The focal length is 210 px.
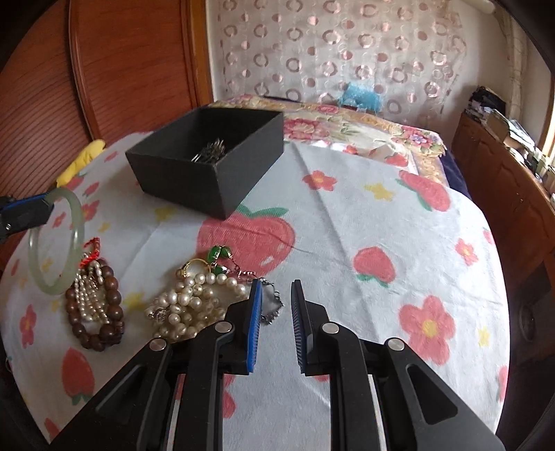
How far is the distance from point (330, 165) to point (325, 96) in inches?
73.88

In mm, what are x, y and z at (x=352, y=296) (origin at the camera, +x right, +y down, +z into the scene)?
(51, 42, 134)

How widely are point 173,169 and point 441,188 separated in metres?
0.305

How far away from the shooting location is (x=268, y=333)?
120 millimetres

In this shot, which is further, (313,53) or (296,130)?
(313,53)

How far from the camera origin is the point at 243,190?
19.0 centimetres

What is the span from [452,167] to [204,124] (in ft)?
3.675

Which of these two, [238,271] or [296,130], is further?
[296,130]

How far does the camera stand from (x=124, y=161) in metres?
0.275

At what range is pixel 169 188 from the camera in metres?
0.179

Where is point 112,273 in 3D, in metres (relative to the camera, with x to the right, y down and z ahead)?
(-0.139, 0.033, 0.140)

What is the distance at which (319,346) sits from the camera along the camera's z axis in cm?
7.1

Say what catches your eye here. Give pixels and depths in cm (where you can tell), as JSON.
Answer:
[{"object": "white cloth", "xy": [347, 225], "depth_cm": 17.5}, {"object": "chain", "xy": [218, 258]}]

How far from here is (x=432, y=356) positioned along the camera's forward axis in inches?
3.89

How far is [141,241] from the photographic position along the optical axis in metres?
0.167

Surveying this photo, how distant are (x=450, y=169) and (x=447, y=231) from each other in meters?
0.949

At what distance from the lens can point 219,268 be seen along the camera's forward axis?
5.64 inches

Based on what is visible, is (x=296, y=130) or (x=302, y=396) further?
(x=296, y=130)
